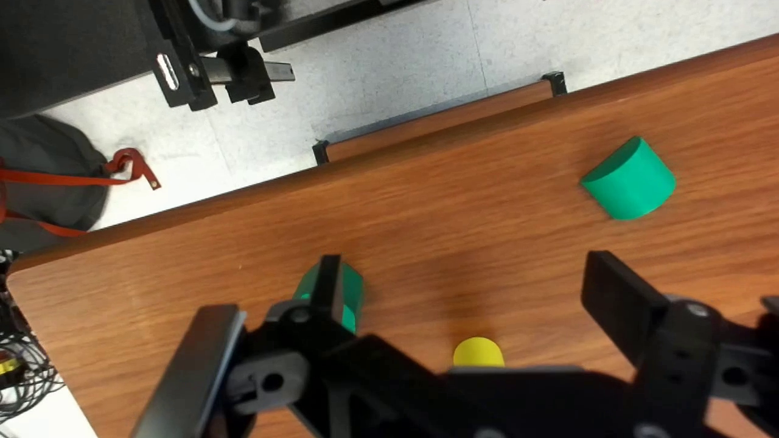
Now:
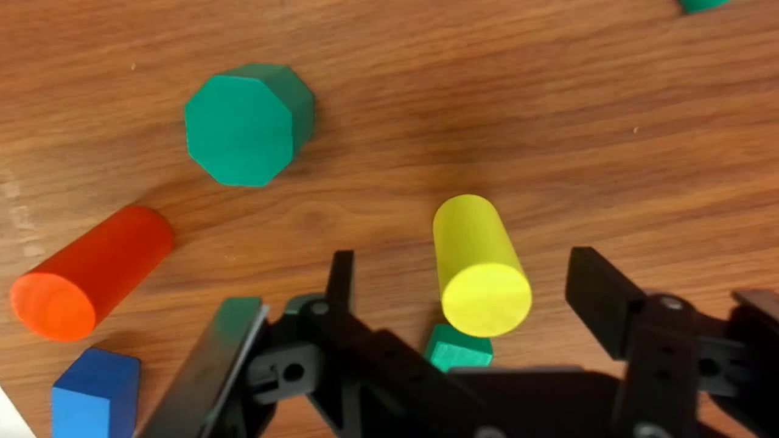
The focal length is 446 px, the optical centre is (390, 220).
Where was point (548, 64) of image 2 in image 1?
[523, 252]
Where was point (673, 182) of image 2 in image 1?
hidden
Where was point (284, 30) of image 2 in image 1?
[341, 241]
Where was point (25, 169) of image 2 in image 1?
[161, 334]
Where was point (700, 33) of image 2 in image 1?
[624, 229]
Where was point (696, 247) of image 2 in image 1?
hidden
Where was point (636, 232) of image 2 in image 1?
[606, 357]
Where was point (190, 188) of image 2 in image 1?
hidden
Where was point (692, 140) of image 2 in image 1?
hidden
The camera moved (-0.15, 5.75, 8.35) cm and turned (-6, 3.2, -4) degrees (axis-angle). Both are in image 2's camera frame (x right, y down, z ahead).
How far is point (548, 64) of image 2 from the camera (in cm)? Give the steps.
Same point in image 1: (523, 252)
Lens distortion: small
Corrected for the turn = (523, 252) rotated by (6, -3.2, 4) degrees = (495, 213)
Parallax in y = 213 - 64 = 149 px
Pixels from centre = 213 - 220 = -7 px
Depth = (focal length * move down - pixels from centre * move ahead) / parallax = (446 * 5.75 - (-7) * 8.35) / 149 = (2564.5 - (-58.45)) / 149 = 2622.95 / 149 = 17.6 cm
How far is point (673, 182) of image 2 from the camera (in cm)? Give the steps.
Same point in image 1: hidden, so can't triangulate
Depth by eye ~ 19.2 cm
